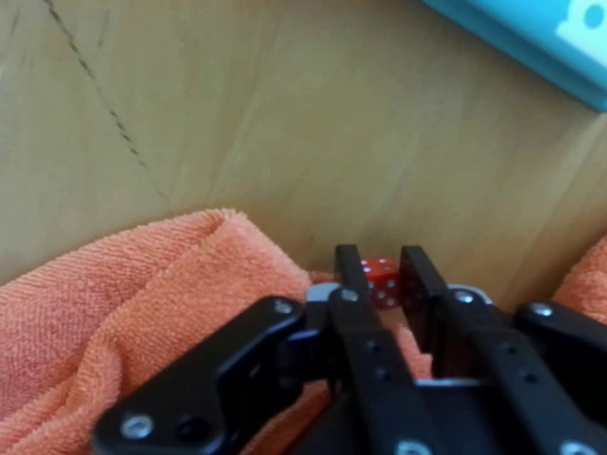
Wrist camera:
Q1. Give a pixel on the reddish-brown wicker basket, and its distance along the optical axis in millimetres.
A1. I can't tell, because I don't see any reddish-brown wicker basket.

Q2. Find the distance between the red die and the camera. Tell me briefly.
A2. The red die sits about 165 mm away.

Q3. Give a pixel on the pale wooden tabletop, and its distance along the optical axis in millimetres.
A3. (265,138), 164 mm

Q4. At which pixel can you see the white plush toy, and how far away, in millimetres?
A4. I can't see the white plush toy here.

